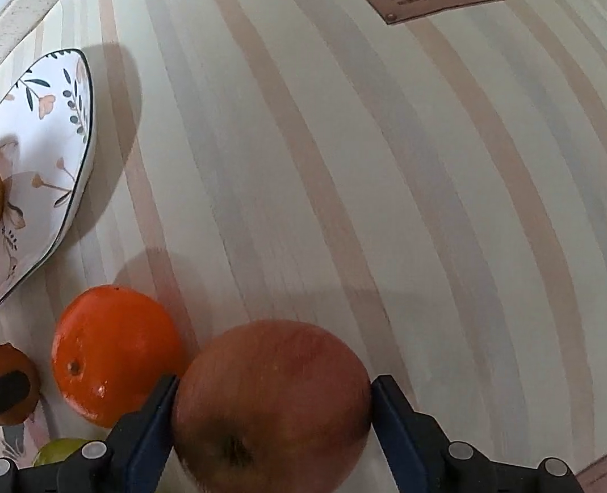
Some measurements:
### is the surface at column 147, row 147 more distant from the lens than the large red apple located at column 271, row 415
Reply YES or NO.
YES

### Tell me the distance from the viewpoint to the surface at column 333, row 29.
The depth is 14.7 cm.

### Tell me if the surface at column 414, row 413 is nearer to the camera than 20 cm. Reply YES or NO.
YES

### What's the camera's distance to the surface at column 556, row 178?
Its depth is about 11.8 cm.

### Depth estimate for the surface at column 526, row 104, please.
Close to 12.3 cm.

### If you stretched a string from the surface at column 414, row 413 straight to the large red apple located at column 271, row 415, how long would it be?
roughly 3.9 cm

